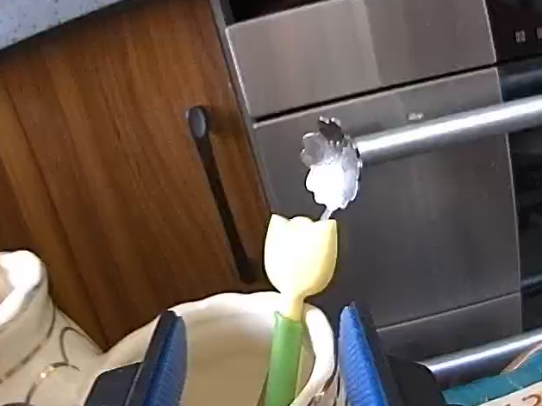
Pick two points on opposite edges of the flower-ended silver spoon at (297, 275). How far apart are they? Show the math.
True span ≈ 2.2 cm
Edges: (263, 265), (328, 284)
Span in pixels = √((328 − 263)² + (284 − 265)²) = 68 px
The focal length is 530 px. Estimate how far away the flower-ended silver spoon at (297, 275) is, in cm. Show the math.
Depth = focal length × true span / span in pixels = 530 × 2.2 / 68 = 17.1 cm
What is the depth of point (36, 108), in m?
0.411
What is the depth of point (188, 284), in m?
0.461
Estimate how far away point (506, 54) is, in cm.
38.0
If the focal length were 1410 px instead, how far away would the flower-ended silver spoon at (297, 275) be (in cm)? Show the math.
Depth = focal length × true span / span in pixels = 1410 × 2.2 / 68 = 45.6 cm
